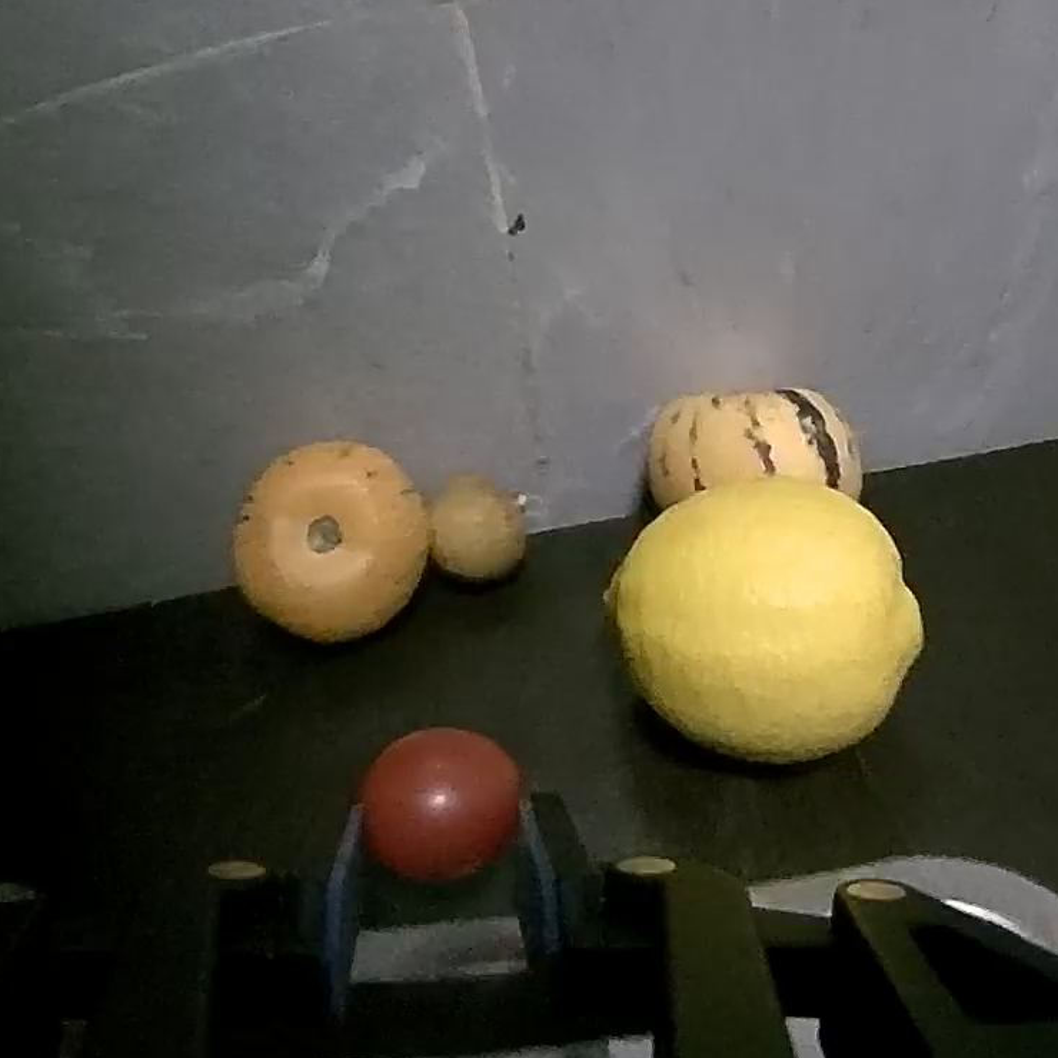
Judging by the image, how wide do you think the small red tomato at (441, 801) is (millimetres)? roughly 24mm
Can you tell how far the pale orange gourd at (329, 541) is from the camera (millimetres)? roughly 238mm
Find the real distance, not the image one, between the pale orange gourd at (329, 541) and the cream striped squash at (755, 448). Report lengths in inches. roughly 3.7in
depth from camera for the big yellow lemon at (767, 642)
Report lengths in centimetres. roughly 17.8cm
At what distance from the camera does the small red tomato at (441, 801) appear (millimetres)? roughly 151mm
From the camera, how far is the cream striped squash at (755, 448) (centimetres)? roughly 21.6cm
